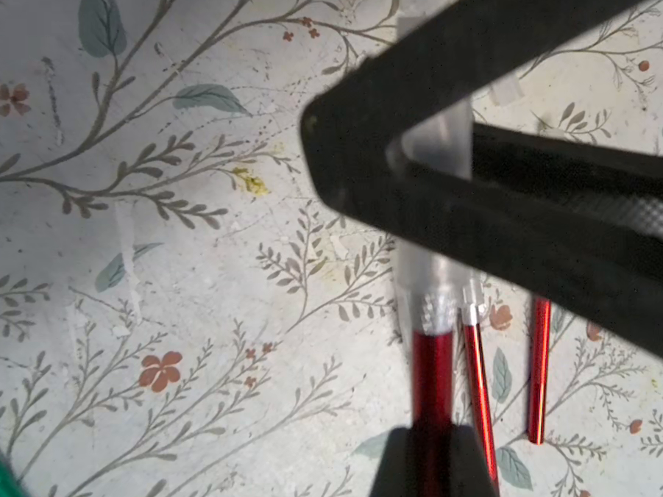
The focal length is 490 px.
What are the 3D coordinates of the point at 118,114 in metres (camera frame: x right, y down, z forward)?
(-0.075, -0.047, 0.193)

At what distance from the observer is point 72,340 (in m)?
0.20

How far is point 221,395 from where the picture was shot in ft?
0.69

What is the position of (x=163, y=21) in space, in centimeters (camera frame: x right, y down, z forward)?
(-6.2, -8.1, 19.2)

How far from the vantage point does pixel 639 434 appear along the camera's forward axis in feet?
0.84

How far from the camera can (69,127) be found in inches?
7.51

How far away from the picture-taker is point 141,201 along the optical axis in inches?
7.78

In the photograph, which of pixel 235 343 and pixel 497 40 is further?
pixel 235 343

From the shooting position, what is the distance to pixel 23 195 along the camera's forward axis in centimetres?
19.1

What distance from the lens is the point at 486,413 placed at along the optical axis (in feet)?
0.75

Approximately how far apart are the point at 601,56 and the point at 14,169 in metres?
0.26

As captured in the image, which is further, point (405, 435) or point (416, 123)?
point (405, 435)

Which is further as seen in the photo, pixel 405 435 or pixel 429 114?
pixel 405 435

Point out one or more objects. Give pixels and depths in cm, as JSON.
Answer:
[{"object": "red carving knife", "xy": [432, 373], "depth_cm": 8.7}]

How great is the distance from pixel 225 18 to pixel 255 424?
14.9 centimetres

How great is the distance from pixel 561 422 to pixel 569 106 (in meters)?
0.15

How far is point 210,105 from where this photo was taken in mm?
198

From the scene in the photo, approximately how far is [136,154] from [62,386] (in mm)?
78
